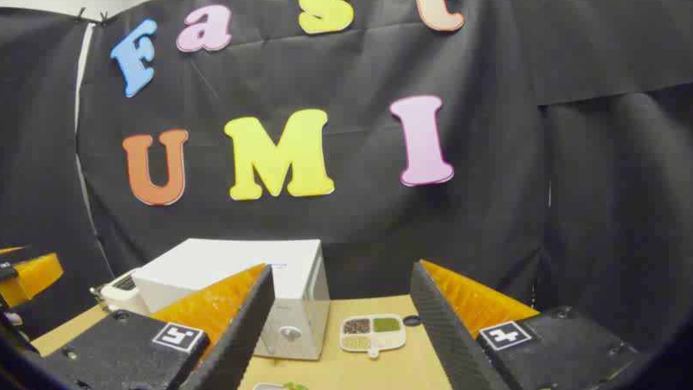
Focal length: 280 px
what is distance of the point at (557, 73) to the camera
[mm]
about 599 millimetres
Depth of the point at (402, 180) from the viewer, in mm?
about 858 millimetres
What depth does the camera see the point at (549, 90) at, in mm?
about 662 millimetres
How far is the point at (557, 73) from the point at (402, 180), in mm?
about 656 millimetres
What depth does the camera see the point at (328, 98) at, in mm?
about 857 millimetres
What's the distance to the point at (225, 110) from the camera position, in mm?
about 852 millimetres
